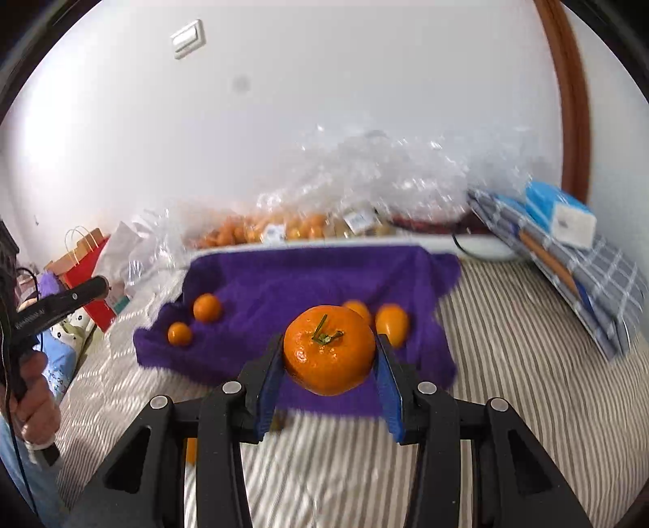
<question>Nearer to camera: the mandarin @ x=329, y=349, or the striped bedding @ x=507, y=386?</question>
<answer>The mandarin.</answer>
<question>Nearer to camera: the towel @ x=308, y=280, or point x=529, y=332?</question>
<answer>Point x=529, y=332.</answer>
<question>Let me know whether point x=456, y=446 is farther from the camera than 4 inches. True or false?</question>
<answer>False.</answer>
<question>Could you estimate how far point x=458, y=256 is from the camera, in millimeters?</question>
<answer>~308 millimeters.</answer>
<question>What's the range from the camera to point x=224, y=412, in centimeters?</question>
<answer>~6.2 centimeters.</answer>
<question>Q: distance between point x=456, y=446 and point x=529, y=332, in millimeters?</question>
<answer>~237 millimeters.</answer>
